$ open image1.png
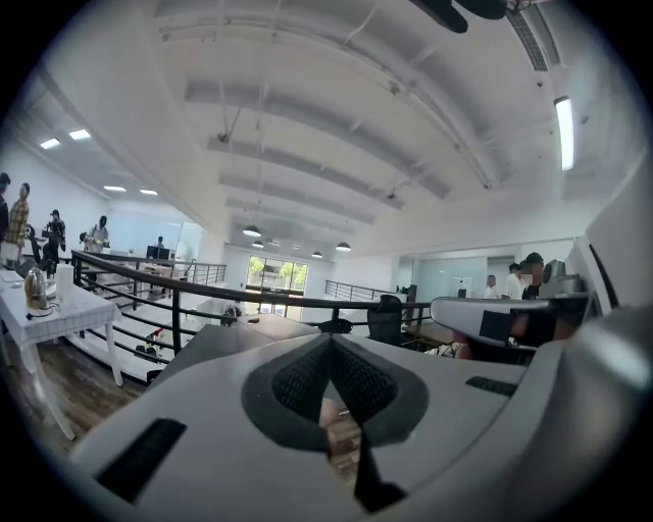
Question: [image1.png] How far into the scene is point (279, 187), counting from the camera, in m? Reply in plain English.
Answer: 4.44 m or so.

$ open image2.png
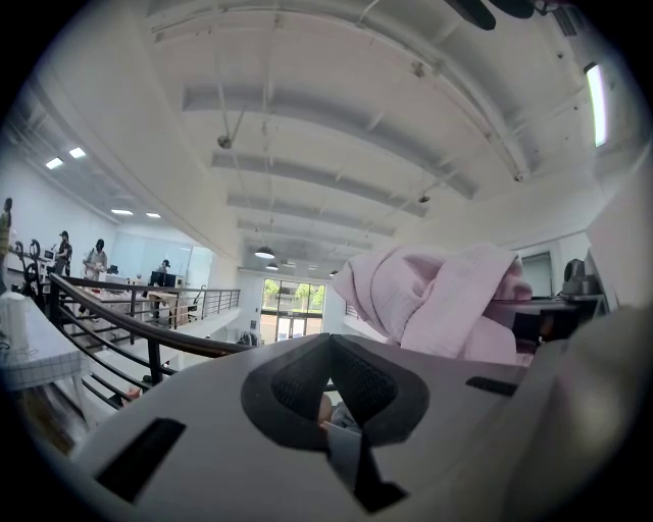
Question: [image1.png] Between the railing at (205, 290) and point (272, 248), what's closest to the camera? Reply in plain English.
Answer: It looks like the railing at (205, 290) is nearer.

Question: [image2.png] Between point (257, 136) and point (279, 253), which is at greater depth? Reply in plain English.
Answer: point (279, 253)

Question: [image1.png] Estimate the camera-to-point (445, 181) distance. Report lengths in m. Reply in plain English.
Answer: It's roughly 2.83 m from the lens.

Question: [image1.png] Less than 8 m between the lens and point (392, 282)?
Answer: yep

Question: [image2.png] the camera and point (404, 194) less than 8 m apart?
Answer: yep

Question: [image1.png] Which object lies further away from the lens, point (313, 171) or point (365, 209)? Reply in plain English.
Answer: Point (365, 209) is further.

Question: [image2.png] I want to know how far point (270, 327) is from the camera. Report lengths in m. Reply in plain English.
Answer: That's 6.17 m.

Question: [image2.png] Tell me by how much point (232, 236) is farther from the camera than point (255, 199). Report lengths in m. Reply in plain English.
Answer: It's 0.74 m farther away.

